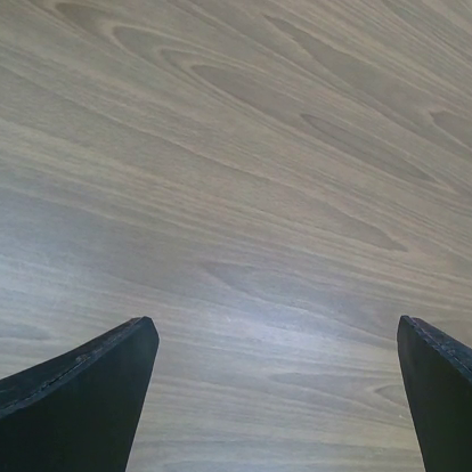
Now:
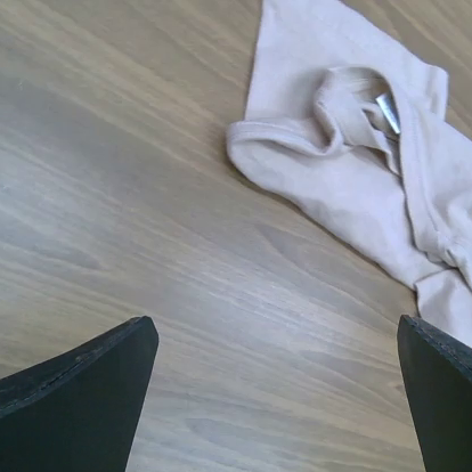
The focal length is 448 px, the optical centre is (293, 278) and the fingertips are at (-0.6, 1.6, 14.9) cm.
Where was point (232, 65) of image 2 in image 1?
[145, 117]
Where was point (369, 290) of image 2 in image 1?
[328, 302]
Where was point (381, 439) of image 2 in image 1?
[370, 445]
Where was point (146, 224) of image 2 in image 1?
[88, 285]
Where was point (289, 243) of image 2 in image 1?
[236, 274]
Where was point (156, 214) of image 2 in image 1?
[97, 274]
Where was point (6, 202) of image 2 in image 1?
out of view
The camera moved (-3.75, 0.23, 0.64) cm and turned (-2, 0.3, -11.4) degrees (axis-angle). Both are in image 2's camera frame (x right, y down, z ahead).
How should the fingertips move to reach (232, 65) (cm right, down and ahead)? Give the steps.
In image 1: (145, 117)
Lens distortion: small
Without the rotation = (145, 117) rotated by (2, -0.3, 11.4) degrees = (177, 72)
Parallax in x = 177 - 232 = -55 px
Pixels from centre = 177 - 293 = -116 px
Depth = (focal length * move right - pixels from centre * move ahead) / parallax = (448 * (-3.75) - (-116) * 0.64) / (-55) = (-1680 - (-74.24)) / (-55) = -1605.76 / (-55) = 29.2 cm
Right of the camera ~ -4.1 cm
Down from the camera ~ -14.1 cm
From the fingertips = (right, down, depth) - fingertips = (-4.1, -14.1, 29.2) - (-0.6, 1.6, 14.9) = (-3.5, -15.7, 14.3) cm
If I closed now, would that point be between the fingertips? no
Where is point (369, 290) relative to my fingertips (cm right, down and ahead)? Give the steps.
In image 1: (328, 302)
Lens distortion: small
Without the rotation = (328, 302) rotated by (2, -0.3, 11.4) degrees = (322, 293)
Parallax in x = 322 - 369 = -47 px
Pixels from centre = 322 - 293 = 29 px
Depth = (focal length * move right - pixels from centre * move ahead) / parallax = (448 * (-3.75) - 29 * 0.64) / (-47) = (-1680 - 18.56) / (-47) = -1698.56 / (-47) = 36.1 cm
Right of the camera = (x - centre x) * depth / focal length = (369 - 293) * 36.1 / 448 = 6.1 cm
Down from the camera = (y - centre y) * depth / focal length = (290 - 278) * 36.1 / 448 = 1.0 cm
From the fingertips = (right, down, depth) - fingertips = (6.1, 1.0, 36.1) - (-0.6, 1.6, 14.9) = (6.7, -0.6, 21.2) cm
If I closed now, would that point be between the fingertips? no
